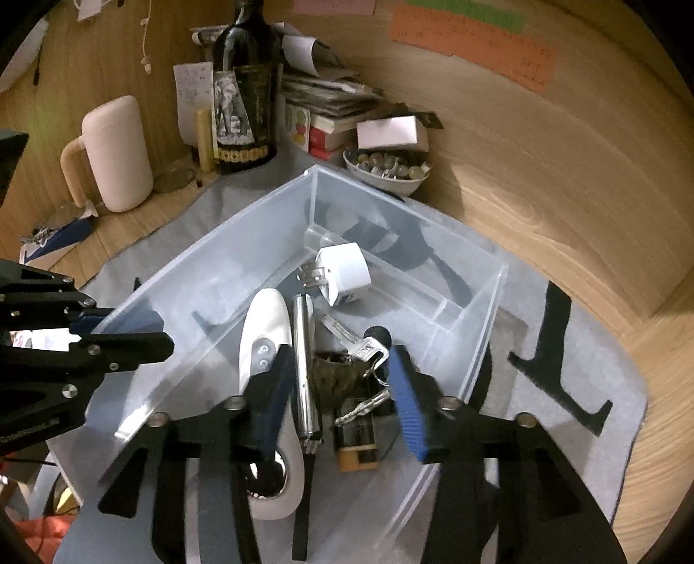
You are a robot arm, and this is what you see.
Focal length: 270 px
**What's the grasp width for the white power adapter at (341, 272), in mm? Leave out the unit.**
51

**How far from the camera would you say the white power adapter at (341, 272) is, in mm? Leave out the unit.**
184

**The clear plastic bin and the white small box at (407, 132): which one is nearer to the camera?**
clear plastic bin

